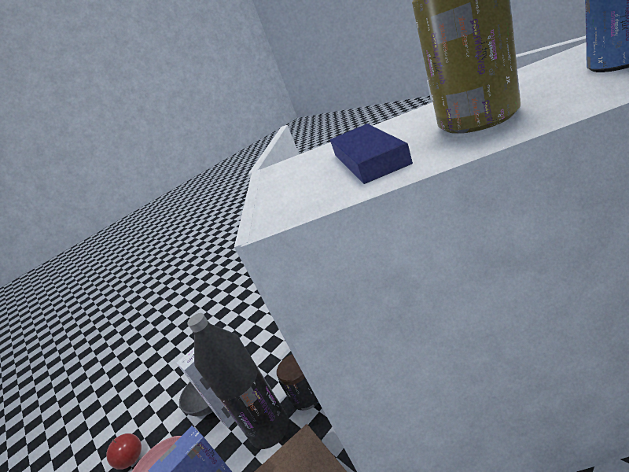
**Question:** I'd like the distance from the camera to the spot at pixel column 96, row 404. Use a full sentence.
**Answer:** The spot at pixel column 96, row 404 has a depth from the camera of 1041 mm.

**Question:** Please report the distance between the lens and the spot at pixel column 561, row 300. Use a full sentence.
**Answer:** The z-distance from the camera to the spot at pixel column 561, row 300 is 385 mm.

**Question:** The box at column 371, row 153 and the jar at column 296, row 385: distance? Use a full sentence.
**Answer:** distance from the box at column 371, row 153 to the jar at column 296, row 385 is roughly 549 mm

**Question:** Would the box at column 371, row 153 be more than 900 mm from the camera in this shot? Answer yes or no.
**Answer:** no

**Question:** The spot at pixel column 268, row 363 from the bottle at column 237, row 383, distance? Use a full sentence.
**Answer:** A string stretched from the spot at pixel column 268, row 363 to the bottle at column 237, row 383 would measure 287 mm.

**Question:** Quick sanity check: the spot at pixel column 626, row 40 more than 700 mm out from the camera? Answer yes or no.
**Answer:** no

